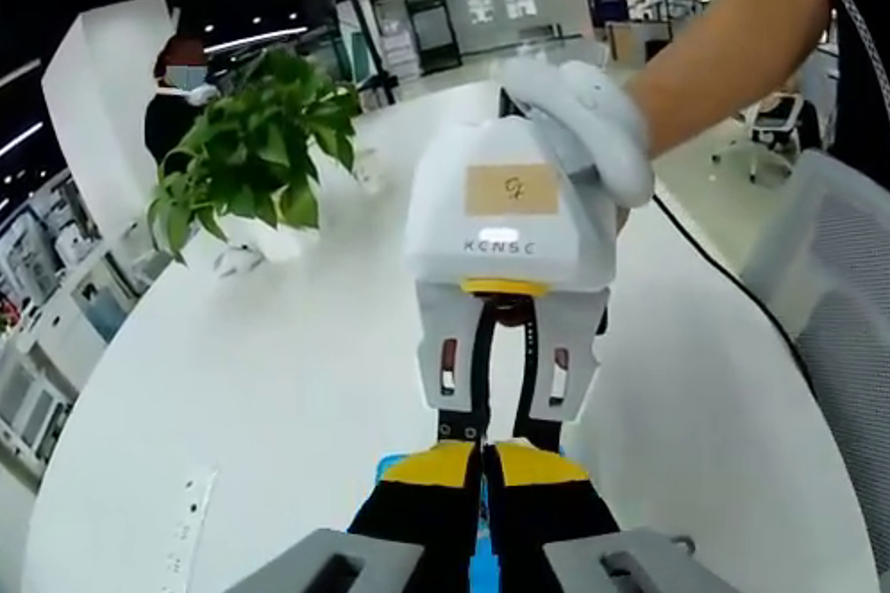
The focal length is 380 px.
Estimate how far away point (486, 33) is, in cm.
543.9
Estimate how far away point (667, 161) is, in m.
2.140
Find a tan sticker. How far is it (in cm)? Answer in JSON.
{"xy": [499, 190], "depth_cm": 10.2}
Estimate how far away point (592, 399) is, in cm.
28.7
